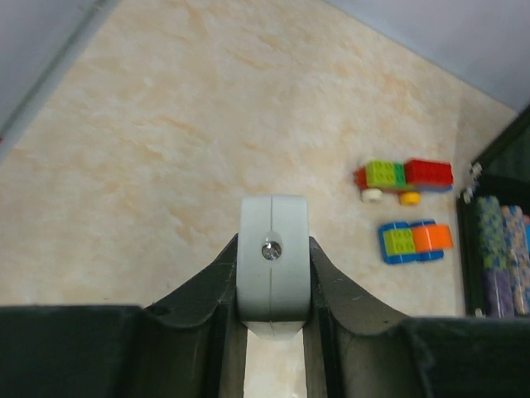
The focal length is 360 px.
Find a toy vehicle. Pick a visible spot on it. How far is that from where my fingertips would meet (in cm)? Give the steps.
Where the fingertips would meet: at (274, 245), depth ≈ 14.9 cm
Toy vehicle: at (421, 176), depth ≈ 47.1 cm
Ahead = object depth - fingertip depth = 47.1 - 14.9 = 32.2 cm
Right of the fingertips ≈ 19.4 cm
Down from the fingertips ≈ -5.0 cm
Total distance = sqrt(ahead^2 + right^2 + down^2) = sqrt(32.2^2 + 19.4^2 + (-5.0)^2) = 37.9 cm
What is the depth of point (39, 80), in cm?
43.6
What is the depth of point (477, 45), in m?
0.61
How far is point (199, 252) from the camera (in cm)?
42.4
